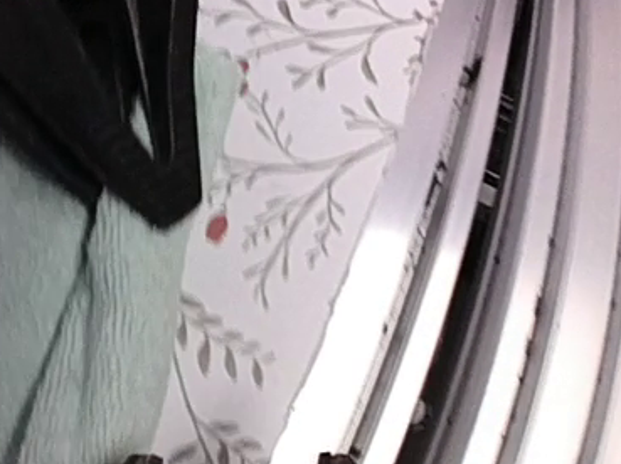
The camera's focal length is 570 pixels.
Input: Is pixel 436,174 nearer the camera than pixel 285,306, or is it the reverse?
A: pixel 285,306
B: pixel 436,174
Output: A
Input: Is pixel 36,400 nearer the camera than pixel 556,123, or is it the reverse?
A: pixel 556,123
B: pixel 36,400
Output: B
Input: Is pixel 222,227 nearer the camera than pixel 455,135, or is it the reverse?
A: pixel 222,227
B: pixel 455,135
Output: A
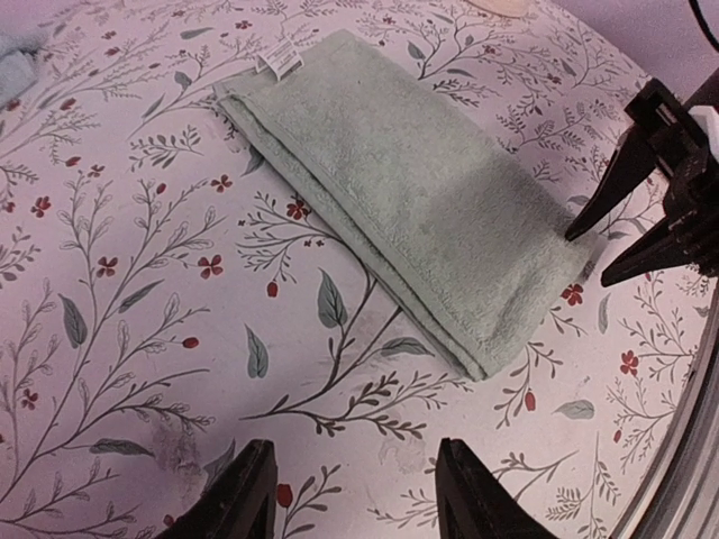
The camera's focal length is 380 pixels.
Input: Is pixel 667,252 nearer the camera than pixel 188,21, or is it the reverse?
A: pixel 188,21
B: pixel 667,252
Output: B
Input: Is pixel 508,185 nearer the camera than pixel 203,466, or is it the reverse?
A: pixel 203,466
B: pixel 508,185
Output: A
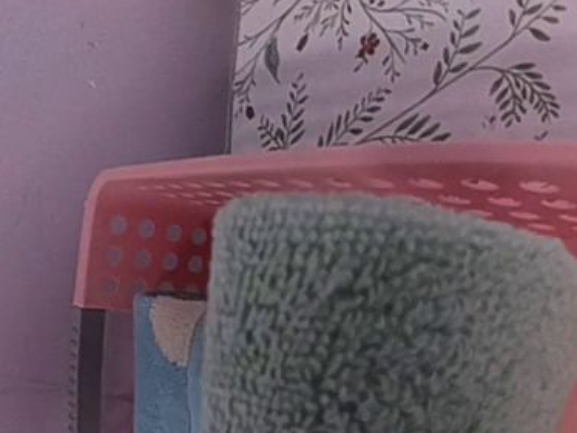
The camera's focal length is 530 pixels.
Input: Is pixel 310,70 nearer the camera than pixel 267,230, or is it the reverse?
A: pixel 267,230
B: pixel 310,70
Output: A
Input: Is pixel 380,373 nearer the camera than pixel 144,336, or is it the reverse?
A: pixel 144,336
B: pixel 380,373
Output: B
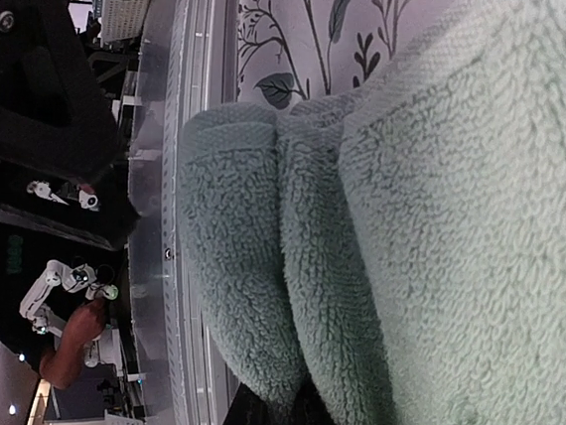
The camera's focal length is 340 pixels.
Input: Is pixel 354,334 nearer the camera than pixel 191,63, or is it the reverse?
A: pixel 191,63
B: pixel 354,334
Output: B
